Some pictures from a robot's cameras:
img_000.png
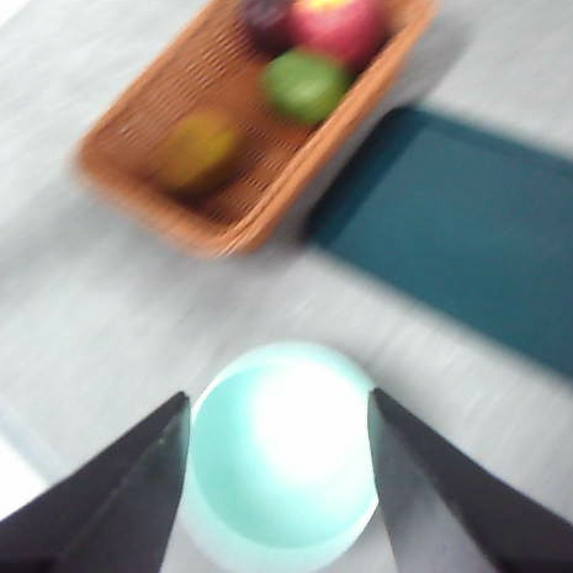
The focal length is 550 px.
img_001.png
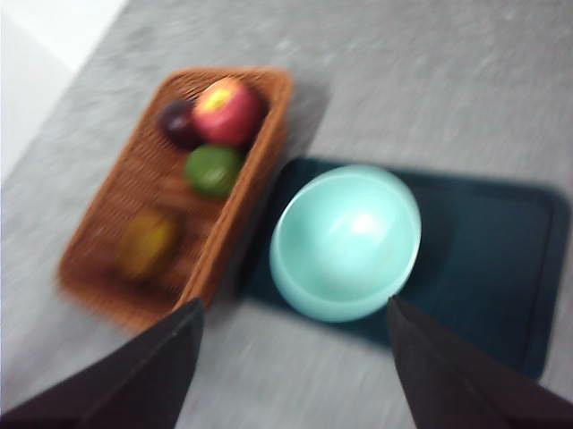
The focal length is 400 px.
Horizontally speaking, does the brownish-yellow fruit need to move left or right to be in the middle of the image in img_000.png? Right
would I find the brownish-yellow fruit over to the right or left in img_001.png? Left
